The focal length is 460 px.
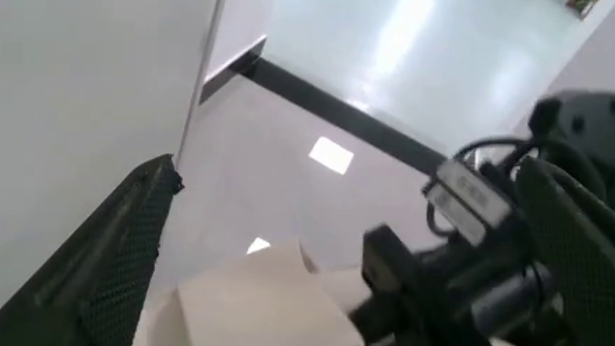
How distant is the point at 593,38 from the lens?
3.581 feet

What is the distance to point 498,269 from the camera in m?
0.225

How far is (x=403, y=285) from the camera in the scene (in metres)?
0.237

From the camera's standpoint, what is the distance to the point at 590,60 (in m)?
1.108

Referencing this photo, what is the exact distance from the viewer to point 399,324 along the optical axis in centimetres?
23.8

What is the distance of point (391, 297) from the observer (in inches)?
9.63
